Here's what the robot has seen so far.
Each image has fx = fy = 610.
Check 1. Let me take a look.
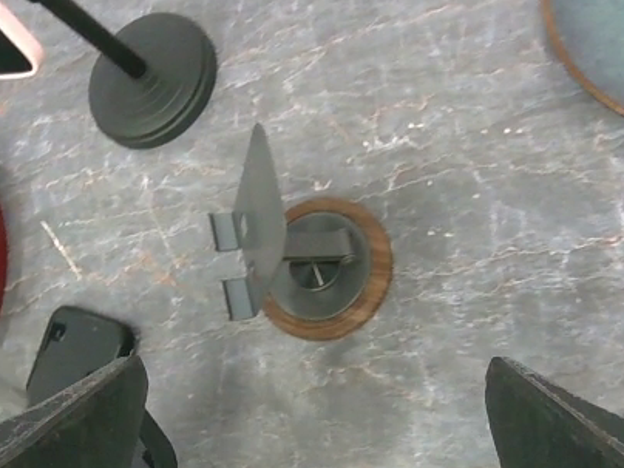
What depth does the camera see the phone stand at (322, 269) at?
37.7 centimeters
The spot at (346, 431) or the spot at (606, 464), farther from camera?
the spot at (346, 431)
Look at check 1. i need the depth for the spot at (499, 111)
37.7 centimeters
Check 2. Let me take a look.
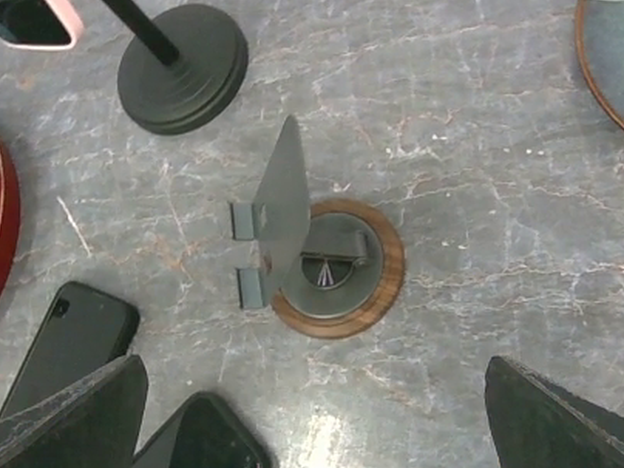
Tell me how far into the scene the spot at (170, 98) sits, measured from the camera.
47.1 centimeters
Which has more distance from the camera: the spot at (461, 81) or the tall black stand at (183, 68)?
the tall black stand at (183, 68)
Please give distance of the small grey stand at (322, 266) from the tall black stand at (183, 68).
20.3 centimeters
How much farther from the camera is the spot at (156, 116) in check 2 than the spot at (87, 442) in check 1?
36.2 centimeters
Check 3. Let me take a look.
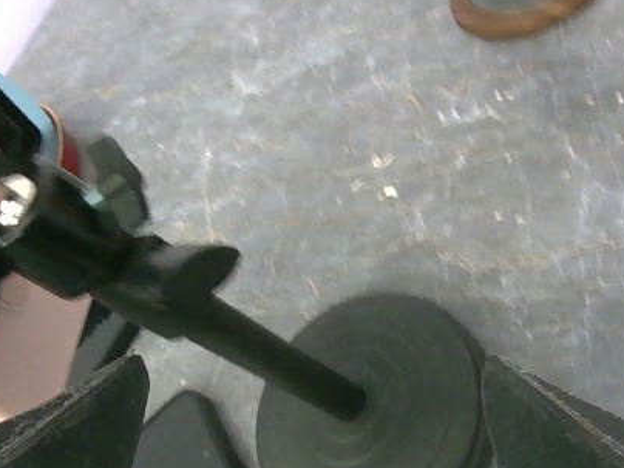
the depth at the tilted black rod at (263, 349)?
19.2 centimeters
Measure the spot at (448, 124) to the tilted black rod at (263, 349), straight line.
18.9 centimeters
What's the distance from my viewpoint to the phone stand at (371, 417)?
24.7 centimeters
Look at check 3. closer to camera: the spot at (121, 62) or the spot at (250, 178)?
the spot at (250, 178)
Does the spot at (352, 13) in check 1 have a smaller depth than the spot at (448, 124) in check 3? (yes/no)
no
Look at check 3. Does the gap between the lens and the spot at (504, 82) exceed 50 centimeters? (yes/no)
no
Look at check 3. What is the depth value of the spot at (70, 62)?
65.8 centimeters
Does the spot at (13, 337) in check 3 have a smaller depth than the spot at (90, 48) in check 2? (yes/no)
yes
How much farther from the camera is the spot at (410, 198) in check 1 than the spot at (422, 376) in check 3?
13.6 centimeters
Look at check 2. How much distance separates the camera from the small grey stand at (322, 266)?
38.1 centimeters
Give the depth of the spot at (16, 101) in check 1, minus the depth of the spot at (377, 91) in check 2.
12.1 centimeters
